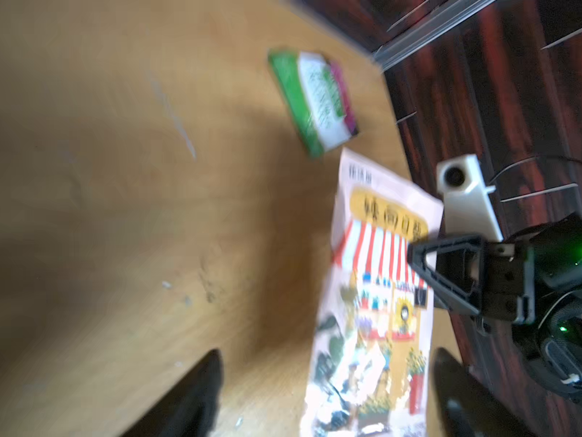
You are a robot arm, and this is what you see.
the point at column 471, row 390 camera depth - 64 millimeters
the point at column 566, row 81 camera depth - 361 millimeters
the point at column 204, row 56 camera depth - 196 millimeters
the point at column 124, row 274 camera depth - 134 millimeters
